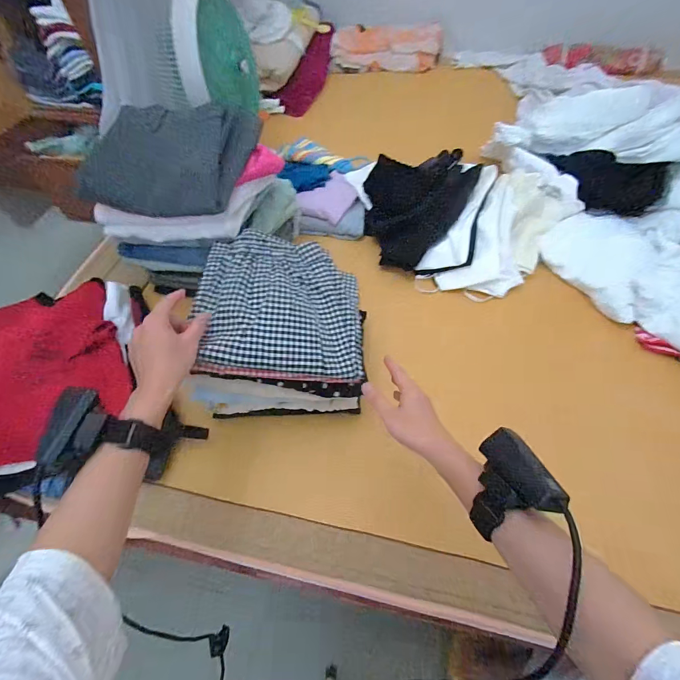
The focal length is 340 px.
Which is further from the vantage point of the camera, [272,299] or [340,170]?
[340,170]

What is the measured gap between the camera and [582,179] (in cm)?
76.3

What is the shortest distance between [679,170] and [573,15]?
63.22 inches

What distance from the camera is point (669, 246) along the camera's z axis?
2.219 feet

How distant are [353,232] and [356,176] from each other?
0.207 m

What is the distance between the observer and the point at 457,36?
5.190 feet

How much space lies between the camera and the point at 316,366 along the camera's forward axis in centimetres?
45.9

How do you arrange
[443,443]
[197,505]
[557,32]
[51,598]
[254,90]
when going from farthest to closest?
1. [557,32]
2. [254,90]
3. [197,505]
4. [443,443]
5. [51,598]

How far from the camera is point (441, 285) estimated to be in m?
0.737

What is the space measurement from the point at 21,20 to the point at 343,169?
1338mm

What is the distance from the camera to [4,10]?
1.184 meters

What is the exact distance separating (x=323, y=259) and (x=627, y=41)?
6.445ft

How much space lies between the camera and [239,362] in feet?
1.429

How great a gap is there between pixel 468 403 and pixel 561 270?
421 millimetres

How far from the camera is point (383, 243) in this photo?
2.596 ft

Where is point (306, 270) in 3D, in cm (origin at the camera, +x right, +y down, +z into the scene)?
(-5.1, -10.6, 52.7)

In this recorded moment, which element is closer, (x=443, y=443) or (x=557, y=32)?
(x=443, y=443)

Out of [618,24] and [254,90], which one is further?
[618,24]

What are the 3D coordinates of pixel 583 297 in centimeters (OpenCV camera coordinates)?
(51.1, -8.9, 72.2)

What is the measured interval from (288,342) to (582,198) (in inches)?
29.42

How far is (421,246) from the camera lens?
75.7 cm

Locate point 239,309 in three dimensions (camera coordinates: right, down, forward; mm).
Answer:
(-134, -41, 460)

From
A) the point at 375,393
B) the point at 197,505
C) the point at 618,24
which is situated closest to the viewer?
the point at 375,393
